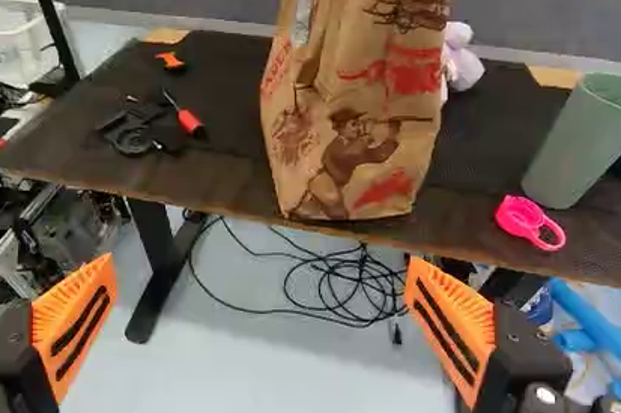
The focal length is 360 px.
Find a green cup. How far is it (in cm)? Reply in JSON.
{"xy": [593, 138], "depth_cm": 42.2}
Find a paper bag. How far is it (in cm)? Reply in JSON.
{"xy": [361, 104], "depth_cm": 35.7}
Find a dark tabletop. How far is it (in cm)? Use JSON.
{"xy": [235, 80], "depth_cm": 76.8}
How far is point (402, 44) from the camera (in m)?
0.31
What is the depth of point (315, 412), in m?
0.89
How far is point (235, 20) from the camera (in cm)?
101.0
